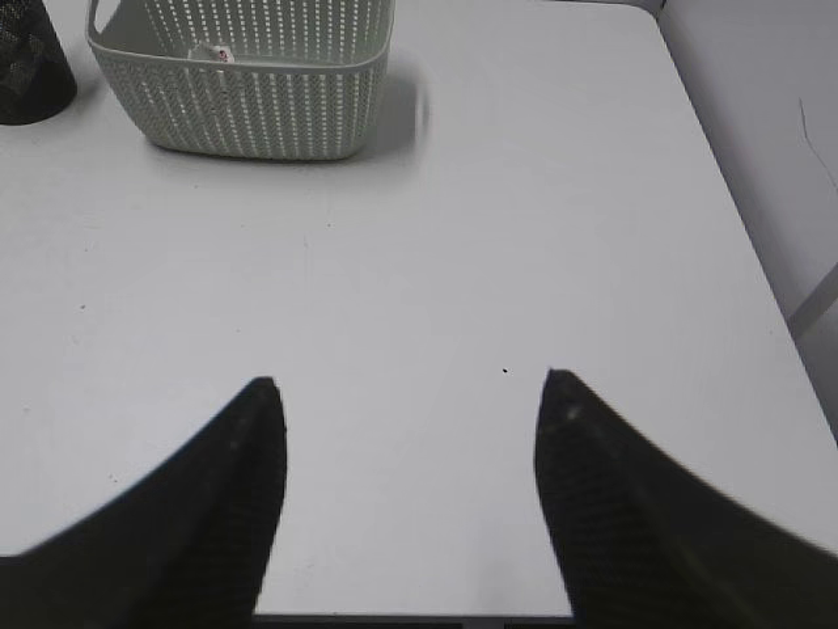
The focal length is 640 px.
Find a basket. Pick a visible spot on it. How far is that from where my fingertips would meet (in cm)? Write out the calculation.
Where the fingertips would meet: at (415, 425), depth ≈ 12.1 cm
Basket: at (250, 92), depth ≈ 42.8 cm
Forward = object depth − fingertip depth = 42.8 − 12.1 = 30.7 cm
Right of the fingertips ≈ -11.2 cm
Down from the fingertips ≈ -15.7 cm
Total distance = √(forward² + right² + down²) = √(30.7² + (-11.2)² + (-15.7)²) = 36.3 cm
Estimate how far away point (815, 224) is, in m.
0.454
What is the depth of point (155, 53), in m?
0.516
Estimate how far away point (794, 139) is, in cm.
48.8
